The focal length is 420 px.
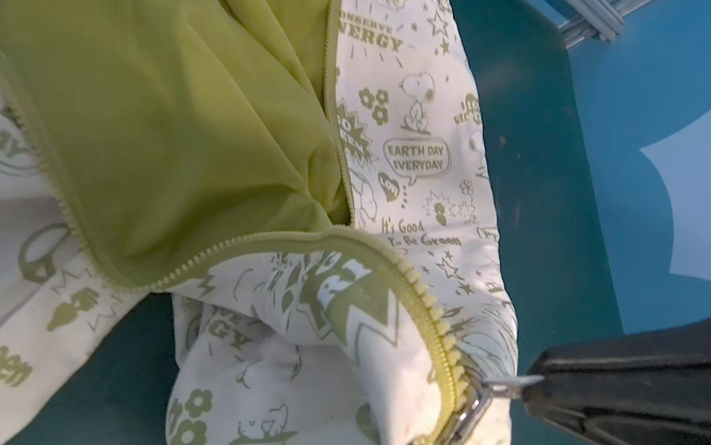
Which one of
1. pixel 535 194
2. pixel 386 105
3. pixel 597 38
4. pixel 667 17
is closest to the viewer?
pixel 386 105

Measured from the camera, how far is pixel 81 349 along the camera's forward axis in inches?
9.05

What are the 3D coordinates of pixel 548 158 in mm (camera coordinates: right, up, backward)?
(312, 93, -648)

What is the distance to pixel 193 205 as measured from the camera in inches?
9.52

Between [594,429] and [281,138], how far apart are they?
0.234m

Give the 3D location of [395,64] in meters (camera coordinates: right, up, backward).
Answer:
(0.038, 0.133, -0.383)

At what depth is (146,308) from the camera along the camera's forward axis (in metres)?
0.265

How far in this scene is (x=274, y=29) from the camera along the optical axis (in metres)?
0.301

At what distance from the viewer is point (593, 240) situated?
2.284 ft

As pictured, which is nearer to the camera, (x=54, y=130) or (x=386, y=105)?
(x=54, y=130)

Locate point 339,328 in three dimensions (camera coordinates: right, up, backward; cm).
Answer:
(-0.4, -2.5, -10.6)

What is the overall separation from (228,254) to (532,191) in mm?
512

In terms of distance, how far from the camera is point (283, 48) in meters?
0.309

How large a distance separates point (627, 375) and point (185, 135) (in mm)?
222

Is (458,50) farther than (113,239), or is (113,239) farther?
(458,50)

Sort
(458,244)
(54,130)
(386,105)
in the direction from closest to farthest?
(54,130) < (386,105) < (458,244)

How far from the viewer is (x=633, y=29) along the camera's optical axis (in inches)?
29.04

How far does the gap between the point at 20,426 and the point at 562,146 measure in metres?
0.735

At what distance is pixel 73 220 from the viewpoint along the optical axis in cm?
21.7

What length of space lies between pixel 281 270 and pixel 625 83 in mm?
841

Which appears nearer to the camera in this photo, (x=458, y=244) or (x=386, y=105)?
(x=386, y=105)

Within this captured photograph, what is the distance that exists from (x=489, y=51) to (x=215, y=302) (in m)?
0.552

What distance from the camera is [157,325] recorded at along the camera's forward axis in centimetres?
26.7
